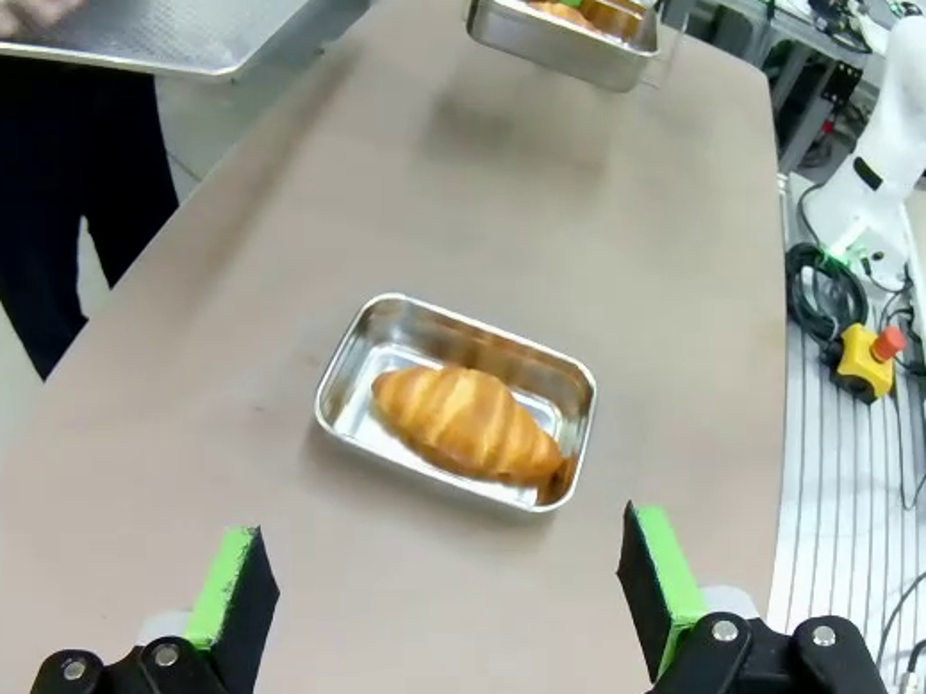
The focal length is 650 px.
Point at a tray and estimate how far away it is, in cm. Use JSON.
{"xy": [398, 332], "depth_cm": 50.4}
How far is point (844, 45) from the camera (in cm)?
145.9
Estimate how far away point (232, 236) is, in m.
0.563
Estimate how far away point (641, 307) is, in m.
0.588
